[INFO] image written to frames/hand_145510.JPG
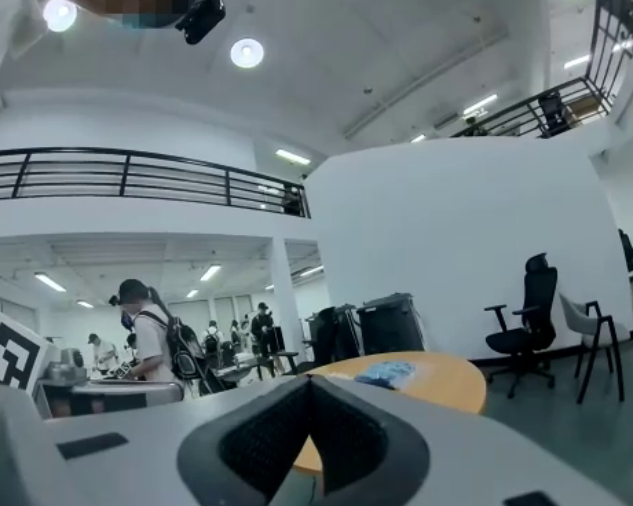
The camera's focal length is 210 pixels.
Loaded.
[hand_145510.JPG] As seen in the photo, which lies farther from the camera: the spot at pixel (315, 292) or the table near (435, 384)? the spot at pixel (315, 292)
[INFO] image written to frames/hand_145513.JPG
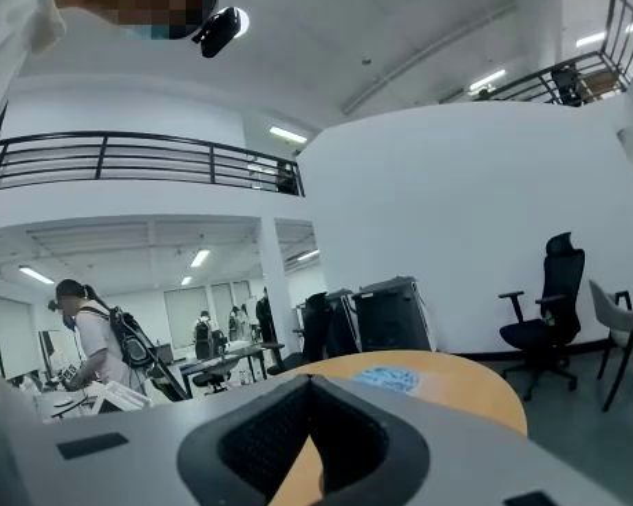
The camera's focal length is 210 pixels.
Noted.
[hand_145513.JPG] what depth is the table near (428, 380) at 0.57 m
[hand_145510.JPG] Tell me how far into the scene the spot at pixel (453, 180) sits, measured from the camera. 2.11 m
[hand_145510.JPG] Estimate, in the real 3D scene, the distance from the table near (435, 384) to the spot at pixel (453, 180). 2.28 m
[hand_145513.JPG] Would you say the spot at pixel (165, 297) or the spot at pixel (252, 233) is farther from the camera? the spot at pixel (165, 297)
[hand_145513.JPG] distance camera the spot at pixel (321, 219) 3.14 m
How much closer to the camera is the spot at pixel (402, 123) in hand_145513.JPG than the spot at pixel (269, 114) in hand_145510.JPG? 1.92 m
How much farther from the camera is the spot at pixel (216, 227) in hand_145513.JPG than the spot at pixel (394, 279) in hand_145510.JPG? 0.59 m
